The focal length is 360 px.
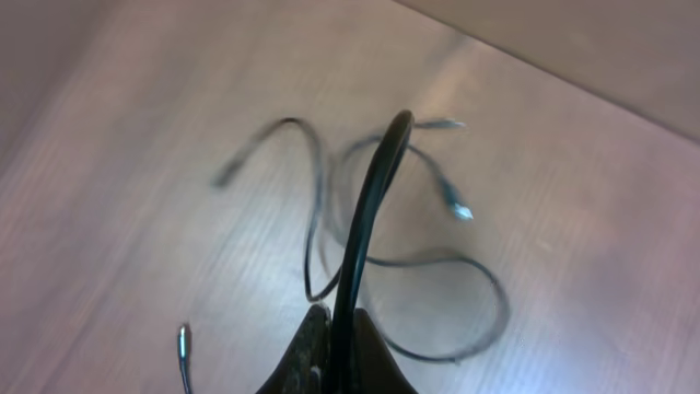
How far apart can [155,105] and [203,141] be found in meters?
0.07

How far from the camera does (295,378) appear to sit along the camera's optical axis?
0.06m

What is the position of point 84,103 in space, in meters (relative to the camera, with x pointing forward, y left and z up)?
(0.403, 0.301, 0.106)

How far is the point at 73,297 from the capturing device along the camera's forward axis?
37.7 centimetres

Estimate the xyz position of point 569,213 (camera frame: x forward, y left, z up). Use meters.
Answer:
(0.395, -0.249, -0.021)

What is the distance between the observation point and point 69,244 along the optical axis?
1.258 feet

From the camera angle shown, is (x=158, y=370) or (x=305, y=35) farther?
(x=305, y=35)

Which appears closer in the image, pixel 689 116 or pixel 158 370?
pixel 158 370

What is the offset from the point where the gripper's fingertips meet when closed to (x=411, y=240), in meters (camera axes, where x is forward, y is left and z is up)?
(0.294, -0.071, -0.014)

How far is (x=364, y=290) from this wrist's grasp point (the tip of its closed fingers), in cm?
29.6

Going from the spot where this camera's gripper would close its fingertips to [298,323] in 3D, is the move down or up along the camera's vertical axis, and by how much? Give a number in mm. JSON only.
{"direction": "down", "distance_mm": 101}

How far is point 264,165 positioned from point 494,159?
26.1cm

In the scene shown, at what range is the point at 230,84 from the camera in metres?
0.41

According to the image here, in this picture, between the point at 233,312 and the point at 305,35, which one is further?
the point at 305,35

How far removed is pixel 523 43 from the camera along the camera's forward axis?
0.42m

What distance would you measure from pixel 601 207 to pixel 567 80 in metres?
0.15

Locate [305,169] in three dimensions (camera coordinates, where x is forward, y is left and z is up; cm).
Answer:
(39.7, 4.6, 2.9)

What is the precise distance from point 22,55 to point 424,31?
1.437 ft

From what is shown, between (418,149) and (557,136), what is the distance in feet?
0.53

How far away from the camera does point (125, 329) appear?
1.225 feet

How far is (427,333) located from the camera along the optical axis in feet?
1.24

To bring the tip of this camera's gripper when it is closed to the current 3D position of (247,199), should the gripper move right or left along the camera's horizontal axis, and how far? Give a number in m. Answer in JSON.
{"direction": "left", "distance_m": 0.109}

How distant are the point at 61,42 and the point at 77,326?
31.7 cm

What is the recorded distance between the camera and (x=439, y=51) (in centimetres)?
41.7

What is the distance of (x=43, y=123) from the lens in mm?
400
